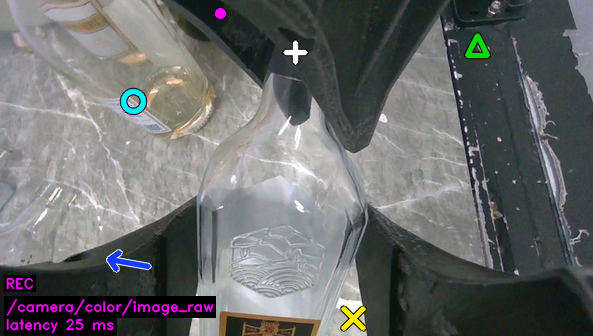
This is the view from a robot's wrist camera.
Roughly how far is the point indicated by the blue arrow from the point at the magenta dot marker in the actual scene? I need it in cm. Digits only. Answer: 7.8
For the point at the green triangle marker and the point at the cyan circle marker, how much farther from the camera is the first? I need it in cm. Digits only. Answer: 6.6
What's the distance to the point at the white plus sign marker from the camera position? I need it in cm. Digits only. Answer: 7.1
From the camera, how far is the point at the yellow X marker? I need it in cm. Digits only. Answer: 25.2
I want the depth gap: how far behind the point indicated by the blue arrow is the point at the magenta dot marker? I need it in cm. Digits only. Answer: 2.2
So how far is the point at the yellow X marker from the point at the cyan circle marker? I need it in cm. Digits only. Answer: 25.5
